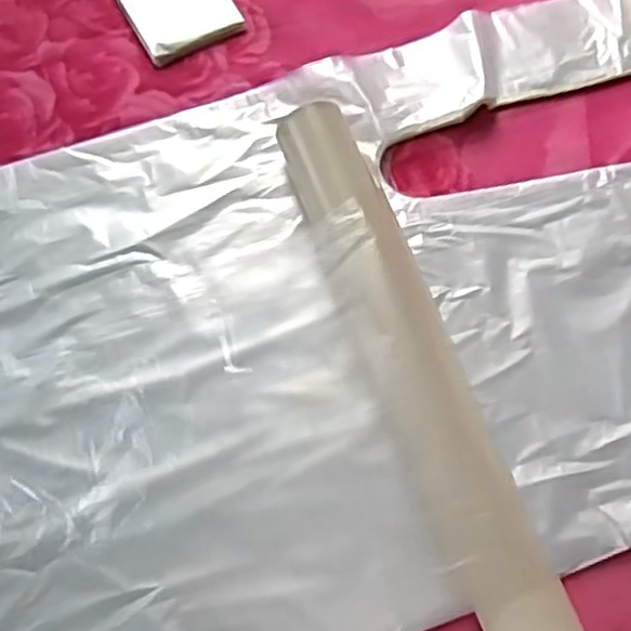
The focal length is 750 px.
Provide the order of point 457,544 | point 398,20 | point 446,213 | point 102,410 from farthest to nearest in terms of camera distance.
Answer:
point 398,20 → point 446,213 → point 102,410 → point 457,544

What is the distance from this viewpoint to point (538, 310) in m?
0.40

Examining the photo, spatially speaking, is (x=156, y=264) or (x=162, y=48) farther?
(x=162, y=48)

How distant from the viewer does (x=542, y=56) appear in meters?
0.45

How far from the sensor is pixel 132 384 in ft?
1.24

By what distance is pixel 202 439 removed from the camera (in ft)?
1.19

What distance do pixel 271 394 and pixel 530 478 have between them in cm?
13.3

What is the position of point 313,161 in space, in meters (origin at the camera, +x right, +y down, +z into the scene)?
(-0.001, -0.082, 0.399)

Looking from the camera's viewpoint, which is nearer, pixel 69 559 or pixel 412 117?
pixel 69 559

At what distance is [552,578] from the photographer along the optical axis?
333 mm

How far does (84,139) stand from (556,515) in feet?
1.08

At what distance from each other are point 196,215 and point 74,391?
117 millimetres

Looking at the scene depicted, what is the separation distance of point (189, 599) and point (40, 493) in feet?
0.29

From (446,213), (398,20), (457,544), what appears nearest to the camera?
(457,544)

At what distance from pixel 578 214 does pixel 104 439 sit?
11.00 inches

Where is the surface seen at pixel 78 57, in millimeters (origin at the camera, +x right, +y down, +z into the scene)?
(-147, -160, 456)

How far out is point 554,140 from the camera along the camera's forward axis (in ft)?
1.44

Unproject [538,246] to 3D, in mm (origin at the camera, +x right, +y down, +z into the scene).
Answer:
(122, -38, 411)

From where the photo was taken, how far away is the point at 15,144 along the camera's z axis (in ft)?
1.43

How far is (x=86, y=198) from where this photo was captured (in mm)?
418

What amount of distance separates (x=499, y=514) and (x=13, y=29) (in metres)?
0.40

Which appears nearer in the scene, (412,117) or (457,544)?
(457,544)

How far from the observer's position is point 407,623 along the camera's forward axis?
345 millimetres
